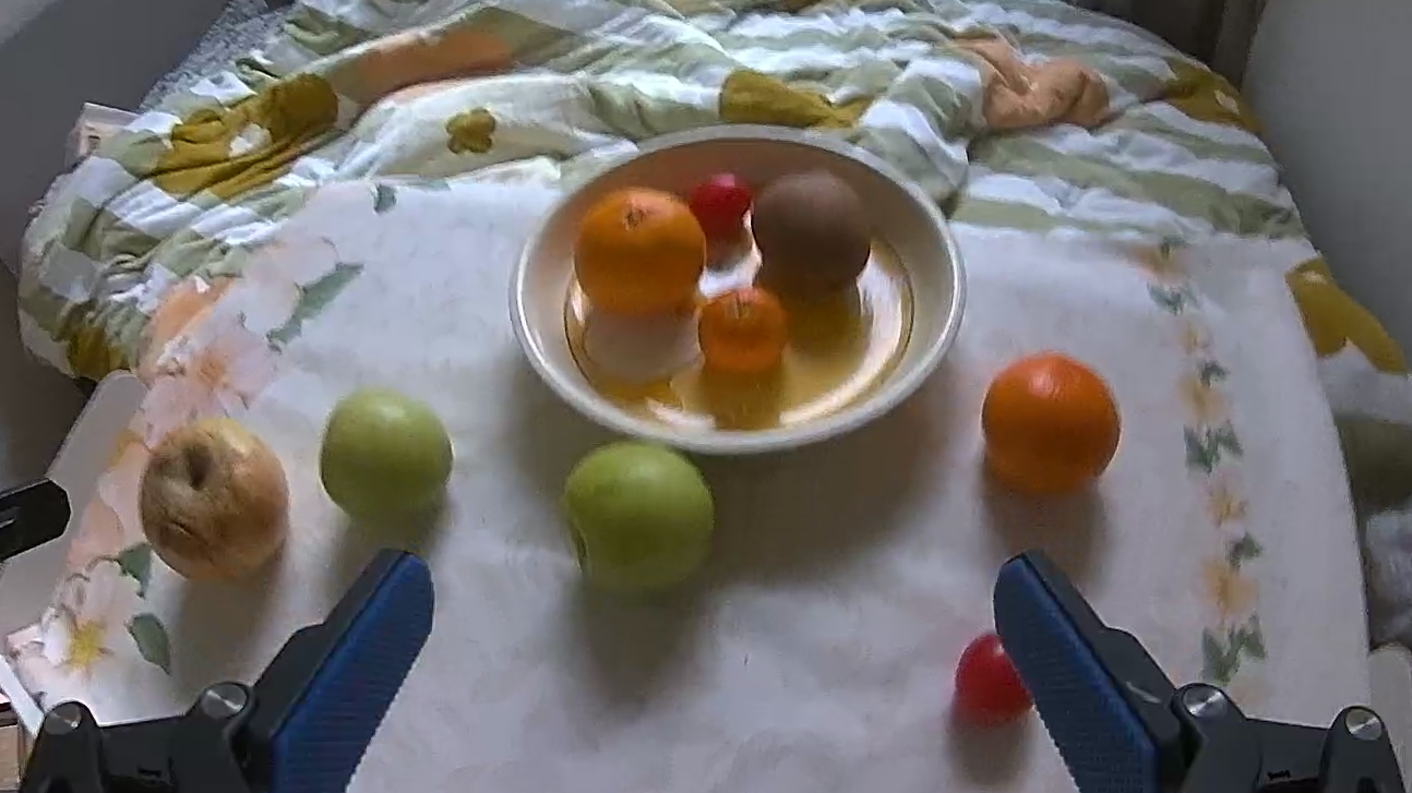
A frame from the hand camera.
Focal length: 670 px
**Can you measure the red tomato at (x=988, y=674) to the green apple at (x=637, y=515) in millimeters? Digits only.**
124

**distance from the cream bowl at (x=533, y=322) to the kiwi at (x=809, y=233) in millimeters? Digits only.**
126

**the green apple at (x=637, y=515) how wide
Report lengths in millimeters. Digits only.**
49

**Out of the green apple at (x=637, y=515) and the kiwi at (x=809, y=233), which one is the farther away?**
kiwi

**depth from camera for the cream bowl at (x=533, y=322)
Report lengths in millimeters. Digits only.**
281

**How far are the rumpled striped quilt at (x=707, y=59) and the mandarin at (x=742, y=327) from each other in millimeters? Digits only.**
621

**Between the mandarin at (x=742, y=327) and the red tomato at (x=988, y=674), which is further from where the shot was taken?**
mandarin

